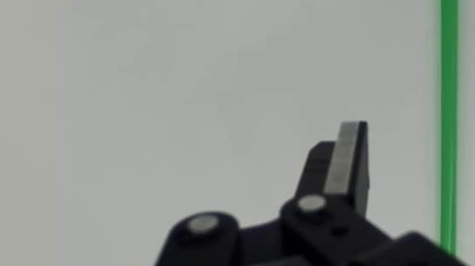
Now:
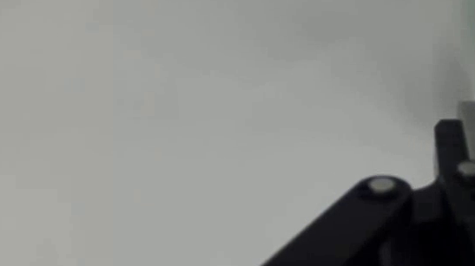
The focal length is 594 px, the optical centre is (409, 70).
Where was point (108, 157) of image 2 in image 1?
[151, 49]
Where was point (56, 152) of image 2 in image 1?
[117, 42]
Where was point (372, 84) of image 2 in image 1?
[324, 20]
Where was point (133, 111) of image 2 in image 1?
[171, 20]
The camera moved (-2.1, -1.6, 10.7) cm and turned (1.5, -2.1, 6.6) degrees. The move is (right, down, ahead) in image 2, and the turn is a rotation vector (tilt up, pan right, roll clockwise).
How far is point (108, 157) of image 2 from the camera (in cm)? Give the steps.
Match in image 1: (151, 49)
Lens distortion: small
Without the rotation = (151, 49) rotated by (-1.5, 2.1, -6.6) degrees = (177, 93)
Shift in x = 177 - 108 = 69 px
Pixels from centre = 177 - 409 = -232 px
Depth = (focal length × move right - pixels from centre × move ahead) / shift = (594 × (-2.1) - (-232) × 10.7) / 69 = (-1247.4 - (-2482.4)) / 69 = 1235 / 69 = 17.9 cm
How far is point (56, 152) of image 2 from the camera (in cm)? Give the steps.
Match in image 1: (117, 42)
Lens distortion: small
Without the rotation = (117, 42) rotated by (-1.5, 2.1, -6.6) degrees = (143, 90)
Shift in x = 143 - 56 = 87 px
Pixels from centre = 143 - 409 = -266 px
Depth = (focal length × move right - pixels from centre × move ahead) / shift = (594 × (-2.1) - (-266) × 10.7) / 87 = (-1247.4 - (-2846.2)) / 87 = 1598.8 / 87 = 18.4 cm
